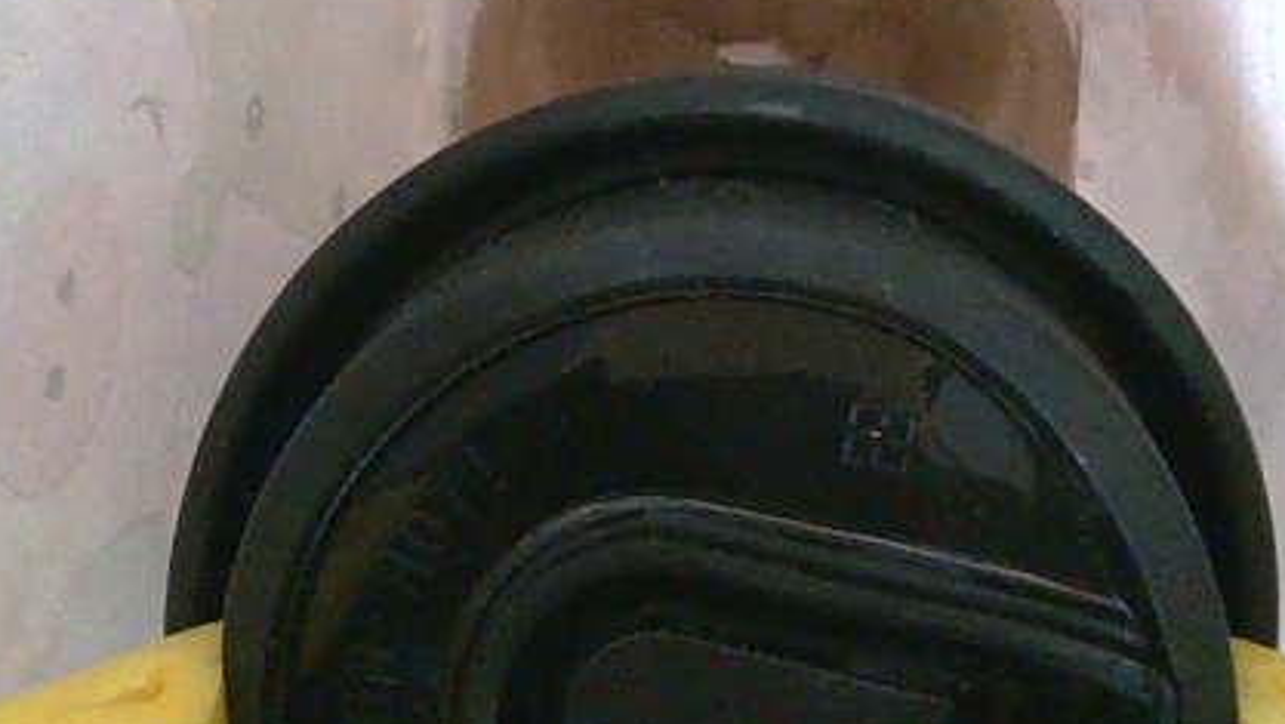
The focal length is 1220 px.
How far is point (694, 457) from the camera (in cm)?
7.9
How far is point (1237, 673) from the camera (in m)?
0.079
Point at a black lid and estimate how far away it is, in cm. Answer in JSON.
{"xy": [741, 485], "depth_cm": 7.9}
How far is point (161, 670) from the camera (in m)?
0.083
